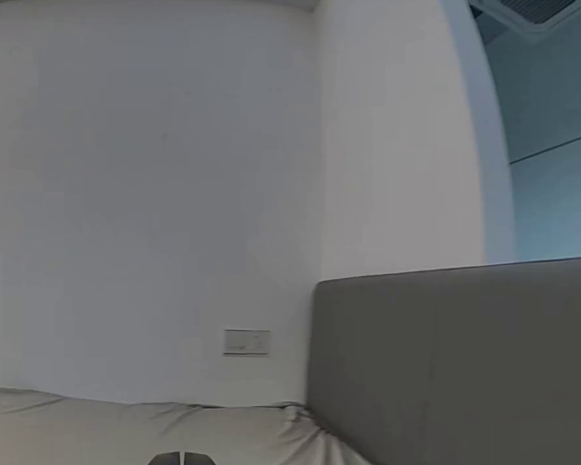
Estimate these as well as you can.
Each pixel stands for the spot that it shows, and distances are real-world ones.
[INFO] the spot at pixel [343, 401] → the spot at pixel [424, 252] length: 50.1 cm
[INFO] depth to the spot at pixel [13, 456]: 56.4 cm
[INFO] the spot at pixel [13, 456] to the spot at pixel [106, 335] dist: 63.4 cm
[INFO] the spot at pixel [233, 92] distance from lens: 151.2 cm
